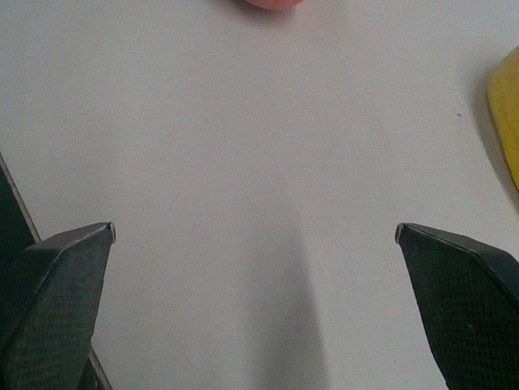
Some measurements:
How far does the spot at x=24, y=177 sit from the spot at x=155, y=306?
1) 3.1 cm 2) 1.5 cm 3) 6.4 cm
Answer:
3) 6.4 cm
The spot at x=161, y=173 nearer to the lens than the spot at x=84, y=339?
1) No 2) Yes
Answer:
1) No
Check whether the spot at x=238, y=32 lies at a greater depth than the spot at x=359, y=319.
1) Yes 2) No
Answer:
1) Yes
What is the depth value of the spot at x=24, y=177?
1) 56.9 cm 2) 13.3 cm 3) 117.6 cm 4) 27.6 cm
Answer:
2) 13.3 cm
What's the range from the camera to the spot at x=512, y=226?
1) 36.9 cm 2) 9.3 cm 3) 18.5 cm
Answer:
3) 18.5 cm
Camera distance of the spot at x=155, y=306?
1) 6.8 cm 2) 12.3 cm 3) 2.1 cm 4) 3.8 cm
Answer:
2) 12.3 cm
